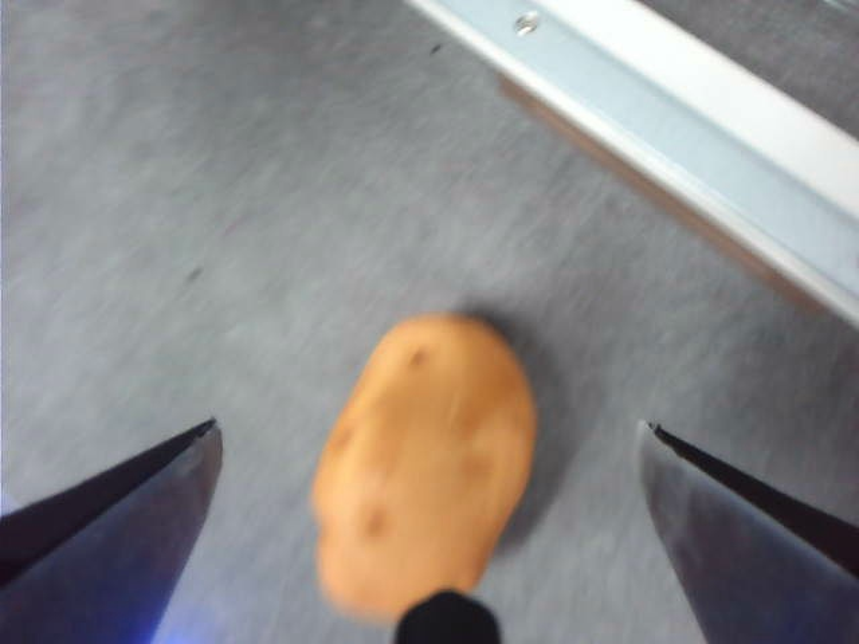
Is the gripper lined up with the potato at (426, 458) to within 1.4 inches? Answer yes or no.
Yes
